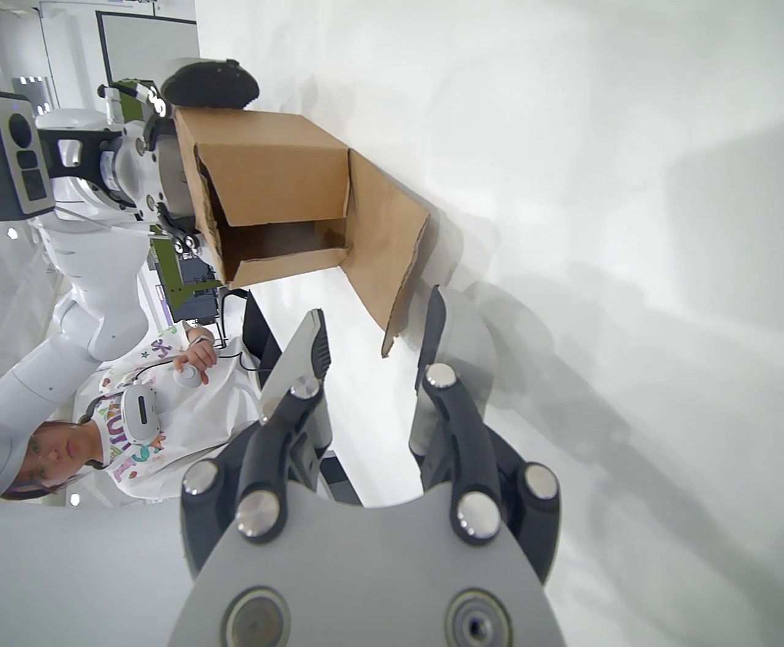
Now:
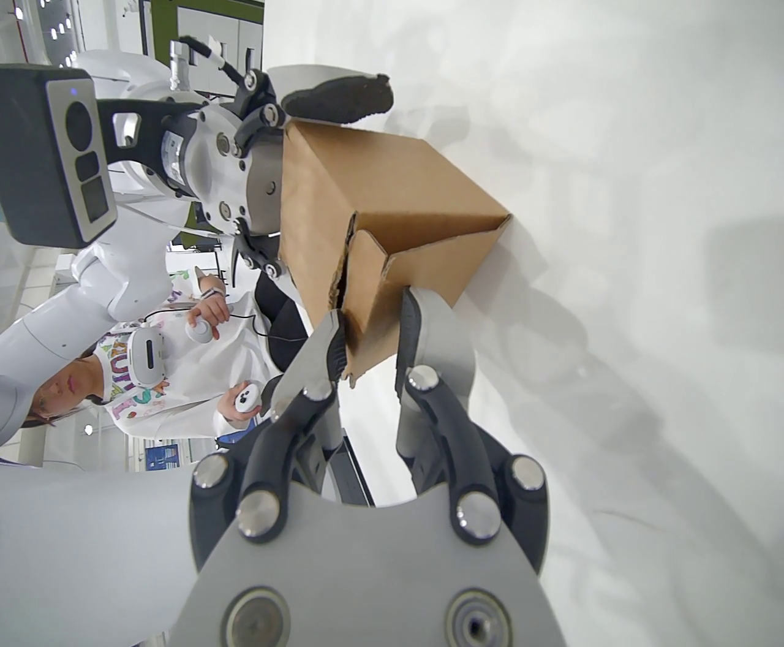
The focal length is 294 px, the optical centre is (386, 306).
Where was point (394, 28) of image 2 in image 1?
[269, 47]
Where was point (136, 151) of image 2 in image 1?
[80, 169]
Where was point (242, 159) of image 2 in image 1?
[152, 152]
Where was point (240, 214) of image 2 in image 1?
[159, 200]
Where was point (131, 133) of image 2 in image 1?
[76, 158]
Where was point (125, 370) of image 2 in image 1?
[121, 430]
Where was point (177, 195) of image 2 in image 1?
[122, 207]
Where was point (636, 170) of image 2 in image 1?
[390, 56]
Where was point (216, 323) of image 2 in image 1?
[204, 367]
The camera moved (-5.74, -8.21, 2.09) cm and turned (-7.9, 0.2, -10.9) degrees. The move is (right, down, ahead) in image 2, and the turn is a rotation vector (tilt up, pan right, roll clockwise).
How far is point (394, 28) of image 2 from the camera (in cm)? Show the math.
Match in image 1: (269, 47)
Lens distortion: too large to triangulate
Depth ≈ 17.5 cm
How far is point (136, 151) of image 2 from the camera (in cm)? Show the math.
Match in image 1: (80, 169)
Lens distortion: too large to triangulate
Depth ≈ 16.6 cm
